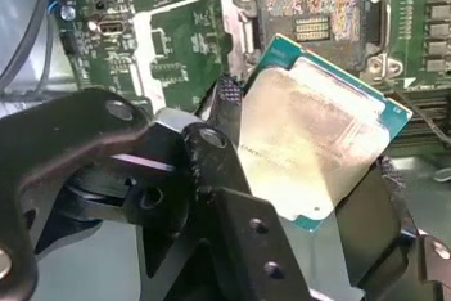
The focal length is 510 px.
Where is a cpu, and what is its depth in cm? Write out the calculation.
Location: (314, 133)
Edges: (242, 101), (364, 174)
Size in the image = sqrt((364 - 242)**2 + (174 - 101)**2) = 142 px
Real size ~ 4.2 cm
Depth = focal length * real size / size in the image = 510 * 4.2 / 142 = 15.1 cm
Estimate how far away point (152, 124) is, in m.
0.116
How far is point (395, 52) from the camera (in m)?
0.292
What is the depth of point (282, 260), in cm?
8.2
